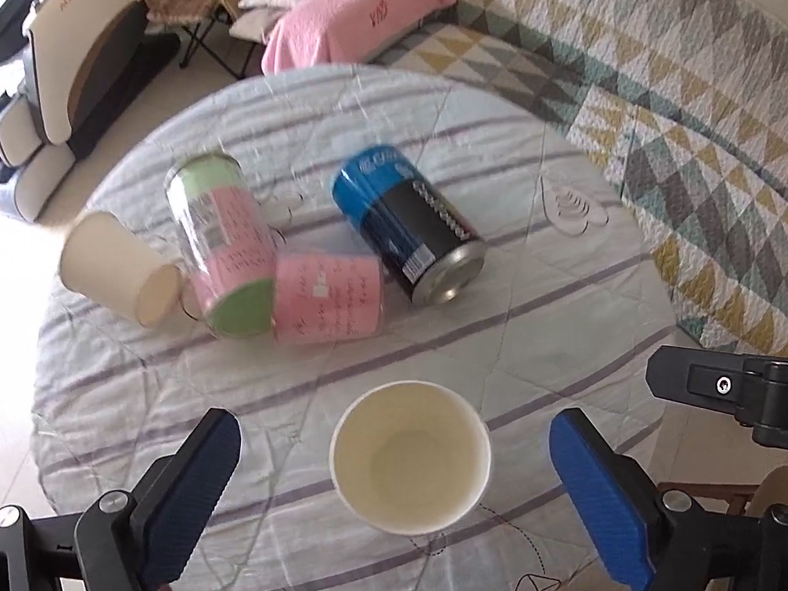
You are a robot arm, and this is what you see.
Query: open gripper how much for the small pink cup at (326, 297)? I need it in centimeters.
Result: Approximately 6.4 centimeters
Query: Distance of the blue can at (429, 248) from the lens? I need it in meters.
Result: Approximately 0.260 meters
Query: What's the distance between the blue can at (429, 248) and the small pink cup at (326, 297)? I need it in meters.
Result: Approximately 0.070 meters
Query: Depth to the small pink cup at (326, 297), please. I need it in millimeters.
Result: Approximately 250 millimeters
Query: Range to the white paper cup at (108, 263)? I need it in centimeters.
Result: Approximately 25.7 centimeters
